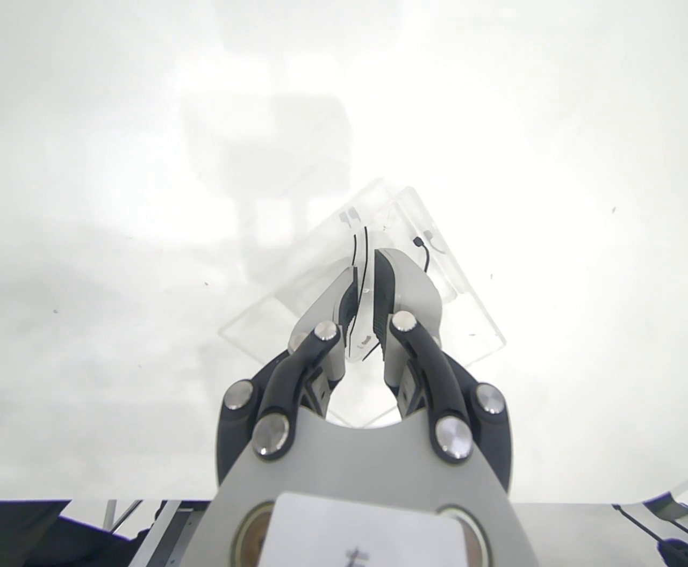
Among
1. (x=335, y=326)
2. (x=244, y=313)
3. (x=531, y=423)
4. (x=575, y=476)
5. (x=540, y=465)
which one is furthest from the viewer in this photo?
(x=575, y=476)

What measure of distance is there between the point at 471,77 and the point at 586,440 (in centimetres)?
35.1

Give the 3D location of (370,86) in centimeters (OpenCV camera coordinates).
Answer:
(0.2, -7.6, 10.2)

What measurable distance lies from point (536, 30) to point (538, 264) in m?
0.116

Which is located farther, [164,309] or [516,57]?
[164,309]

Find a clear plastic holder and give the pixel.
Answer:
(462, 301)

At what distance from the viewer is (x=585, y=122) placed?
11.8cm

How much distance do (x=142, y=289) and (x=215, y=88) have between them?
107 mm

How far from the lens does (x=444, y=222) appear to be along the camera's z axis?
13.1 centimetres

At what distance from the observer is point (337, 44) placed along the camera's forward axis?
0.095m

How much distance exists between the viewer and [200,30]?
89 millimetres

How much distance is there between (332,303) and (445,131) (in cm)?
9.5

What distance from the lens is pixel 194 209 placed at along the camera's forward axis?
0.114 m

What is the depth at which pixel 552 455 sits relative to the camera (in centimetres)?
25.3

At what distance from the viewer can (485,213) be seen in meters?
0.132

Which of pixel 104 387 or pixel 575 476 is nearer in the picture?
pixel 104 387

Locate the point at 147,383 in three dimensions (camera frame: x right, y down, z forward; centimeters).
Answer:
(-13.9, 7.6, 15.4)

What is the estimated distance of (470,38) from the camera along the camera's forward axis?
99 millimetres

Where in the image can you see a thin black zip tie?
[366, 245]
